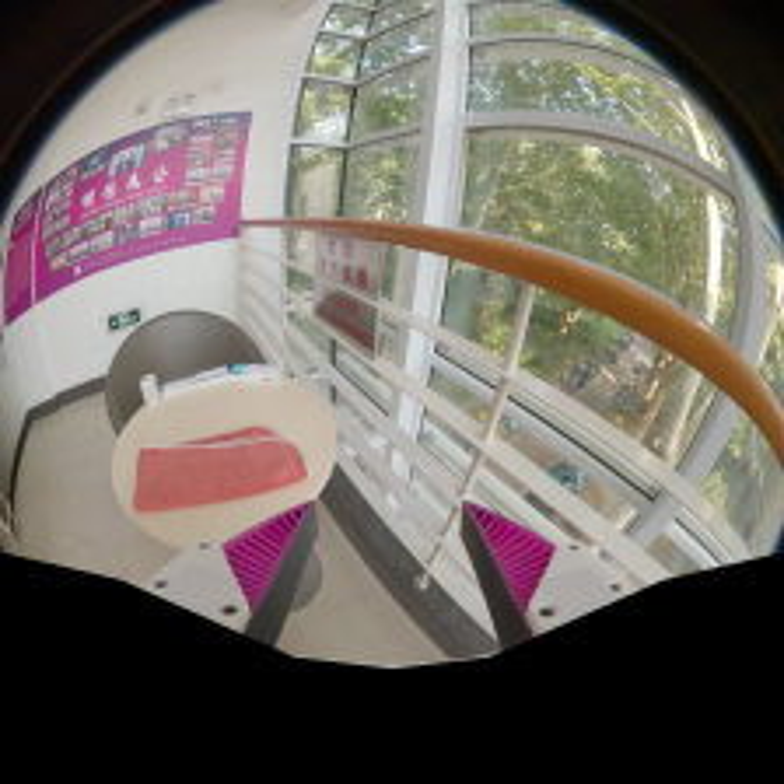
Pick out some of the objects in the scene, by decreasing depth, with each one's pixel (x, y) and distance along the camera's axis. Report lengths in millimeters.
gray round chair: [169, 348], 1160 mm
white metal railing: [428, 547], 916 mm
red folded towel: [250, 460], 553 mm

